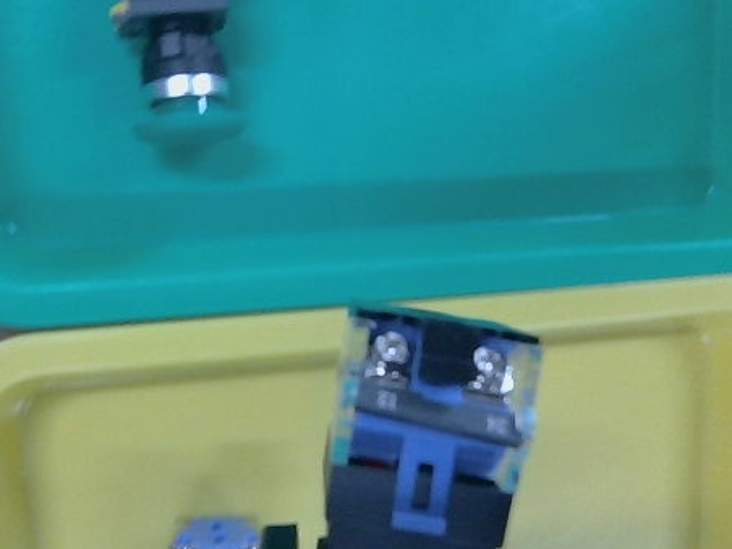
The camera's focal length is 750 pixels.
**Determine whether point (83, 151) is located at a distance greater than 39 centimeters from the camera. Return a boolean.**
False

